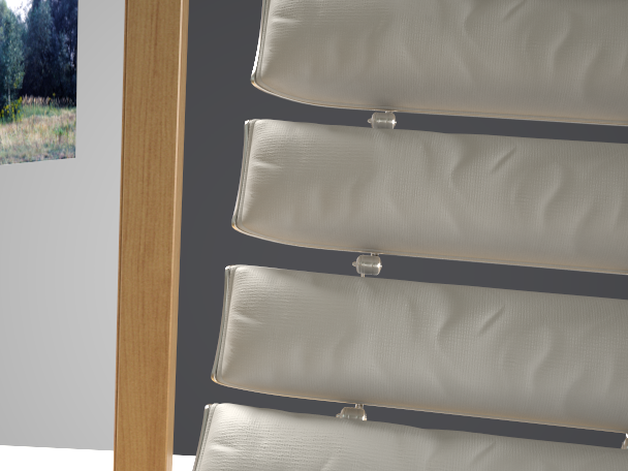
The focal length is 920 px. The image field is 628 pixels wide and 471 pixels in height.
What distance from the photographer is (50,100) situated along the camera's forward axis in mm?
26386

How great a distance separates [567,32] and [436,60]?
13 centimetres

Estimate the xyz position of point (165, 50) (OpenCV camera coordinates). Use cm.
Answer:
(-22, -27, 136)

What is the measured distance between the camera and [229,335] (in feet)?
3.02

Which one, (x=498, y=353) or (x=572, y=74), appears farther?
(x=572, y=74)

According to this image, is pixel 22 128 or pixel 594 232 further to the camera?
pixel 22 128

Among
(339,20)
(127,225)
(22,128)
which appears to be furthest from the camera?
(22,128)

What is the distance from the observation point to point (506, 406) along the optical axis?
0.87 metres

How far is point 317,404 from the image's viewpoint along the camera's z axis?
1.46 meters

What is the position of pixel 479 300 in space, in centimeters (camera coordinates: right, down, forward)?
(16, 6, 88)

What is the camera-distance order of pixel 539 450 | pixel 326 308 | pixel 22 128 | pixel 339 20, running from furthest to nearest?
pixel 22 128
pixel 339 20
pixel 326 308
pixel 539 450

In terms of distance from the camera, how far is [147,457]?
1450mm

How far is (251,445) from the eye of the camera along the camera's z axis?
2.79ft

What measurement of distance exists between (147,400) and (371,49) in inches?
29.2

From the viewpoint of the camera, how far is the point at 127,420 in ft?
4.73

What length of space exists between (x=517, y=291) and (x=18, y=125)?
25.6m

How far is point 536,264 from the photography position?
0.94 meters

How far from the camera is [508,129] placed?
4.57 ft

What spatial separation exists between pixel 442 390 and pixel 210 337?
2.09 feet

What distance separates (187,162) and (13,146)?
81.5 feet

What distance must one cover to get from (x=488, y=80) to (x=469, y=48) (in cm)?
4

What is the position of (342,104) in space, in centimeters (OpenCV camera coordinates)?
(3, -14, 101)

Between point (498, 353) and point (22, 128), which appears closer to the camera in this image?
point (498, 353)
